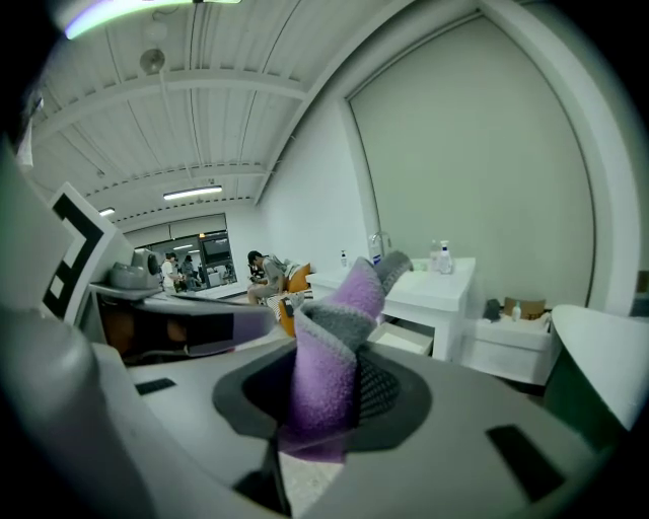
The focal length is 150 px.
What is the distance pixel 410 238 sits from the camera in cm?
110.8

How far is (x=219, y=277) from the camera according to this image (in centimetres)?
403.6

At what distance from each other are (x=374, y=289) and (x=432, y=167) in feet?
4.00

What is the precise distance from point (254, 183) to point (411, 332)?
14.330 feet

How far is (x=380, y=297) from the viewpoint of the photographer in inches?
3.67

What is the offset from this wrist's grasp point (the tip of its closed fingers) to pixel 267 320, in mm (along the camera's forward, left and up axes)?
(13, 42, 3)

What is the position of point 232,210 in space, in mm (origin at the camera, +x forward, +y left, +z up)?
(4048, 2782, 1535)

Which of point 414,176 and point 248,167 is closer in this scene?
point 414,176

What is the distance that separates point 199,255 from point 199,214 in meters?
1.22

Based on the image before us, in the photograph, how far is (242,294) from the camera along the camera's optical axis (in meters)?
4.15

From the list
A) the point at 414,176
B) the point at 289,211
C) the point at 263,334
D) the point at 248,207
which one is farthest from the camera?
the point at 248,207

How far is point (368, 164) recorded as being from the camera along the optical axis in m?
1.26

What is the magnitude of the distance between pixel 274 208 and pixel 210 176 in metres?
1.43

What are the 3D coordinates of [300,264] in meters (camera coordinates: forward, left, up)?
(2.482, 0.412, -0.041)

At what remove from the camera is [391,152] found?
3.426 feet

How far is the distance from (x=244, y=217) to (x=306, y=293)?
3.82m

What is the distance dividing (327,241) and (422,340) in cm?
139.1

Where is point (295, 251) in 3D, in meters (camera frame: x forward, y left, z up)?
(2.564, 0.513, 0.164)

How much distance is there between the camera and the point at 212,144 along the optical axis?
5.573 feet

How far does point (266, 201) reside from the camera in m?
3.57

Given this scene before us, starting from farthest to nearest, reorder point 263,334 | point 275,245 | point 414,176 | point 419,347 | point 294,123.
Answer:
1. point 275,245
2. point 294,123
3. point 414,176
4. point 419,347
5. point 263,334

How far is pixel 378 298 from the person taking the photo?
0.09 meters

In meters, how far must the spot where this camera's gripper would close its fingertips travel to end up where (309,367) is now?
0.04

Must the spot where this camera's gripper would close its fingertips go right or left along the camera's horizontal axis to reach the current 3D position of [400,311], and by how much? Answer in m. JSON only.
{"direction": "right", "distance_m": 0.318}

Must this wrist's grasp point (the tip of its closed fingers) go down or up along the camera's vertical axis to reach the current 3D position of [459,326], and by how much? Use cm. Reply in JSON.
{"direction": "down", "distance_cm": 28.5}

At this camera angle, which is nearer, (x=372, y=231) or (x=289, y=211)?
(x=372, y=231)

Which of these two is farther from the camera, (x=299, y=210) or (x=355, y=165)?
(x=299, y=210)
